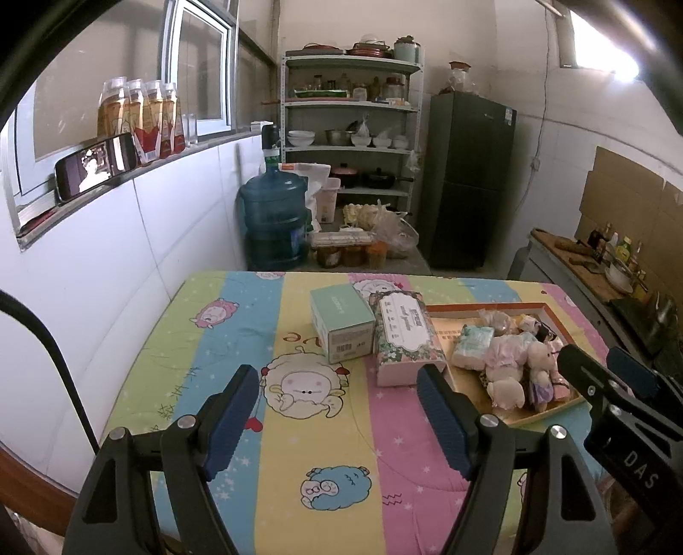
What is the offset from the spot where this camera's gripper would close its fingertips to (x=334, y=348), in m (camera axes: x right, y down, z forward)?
(-0.006, 0.030, 0.204)

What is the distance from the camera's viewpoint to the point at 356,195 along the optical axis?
6.467 ft

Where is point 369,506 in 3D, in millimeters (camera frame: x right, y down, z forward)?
(31, 212, 205)

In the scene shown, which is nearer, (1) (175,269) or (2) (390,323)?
(2) (390,323)

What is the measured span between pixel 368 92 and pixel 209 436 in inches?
90.54

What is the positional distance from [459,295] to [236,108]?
1.170 m

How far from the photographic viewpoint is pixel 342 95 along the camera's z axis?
4.704 ft

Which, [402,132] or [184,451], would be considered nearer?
[184,451]

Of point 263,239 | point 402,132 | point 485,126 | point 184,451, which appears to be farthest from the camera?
point 402,132

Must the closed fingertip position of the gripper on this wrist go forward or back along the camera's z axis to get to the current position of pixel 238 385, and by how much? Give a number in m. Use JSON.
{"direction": "back", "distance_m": 0.033}

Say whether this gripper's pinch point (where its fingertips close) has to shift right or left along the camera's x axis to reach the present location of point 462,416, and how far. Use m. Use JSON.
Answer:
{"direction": "right", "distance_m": 0.043}

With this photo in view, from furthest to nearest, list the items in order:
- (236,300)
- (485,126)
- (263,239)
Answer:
(485,126) → (263,239) → (236,300)

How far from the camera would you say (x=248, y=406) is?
0.100 metres

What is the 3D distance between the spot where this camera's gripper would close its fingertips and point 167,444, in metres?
0.089

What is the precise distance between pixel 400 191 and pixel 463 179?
0.518 metres

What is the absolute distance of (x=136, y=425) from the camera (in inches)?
9.61

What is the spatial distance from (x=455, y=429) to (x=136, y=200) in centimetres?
52.6

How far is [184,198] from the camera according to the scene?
51.7cm

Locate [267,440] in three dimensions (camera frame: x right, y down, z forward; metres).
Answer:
(-0.082, 0.163, 0.262)

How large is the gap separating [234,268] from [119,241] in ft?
1.993

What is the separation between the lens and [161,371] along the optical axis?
322 millimetres

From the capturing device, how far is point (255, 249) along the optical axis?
3.418ft

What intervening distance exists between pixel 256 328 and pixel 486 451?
15.32 inches

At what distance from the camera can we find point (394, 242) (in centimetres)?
110.5

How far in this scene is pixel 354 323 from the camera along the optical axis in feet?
1.066

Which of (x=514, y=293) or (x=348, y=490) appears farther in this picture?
(x=514, y=293)

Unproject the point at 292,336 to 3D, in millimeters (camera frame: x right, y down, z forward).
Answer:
(-71, 59, 395)
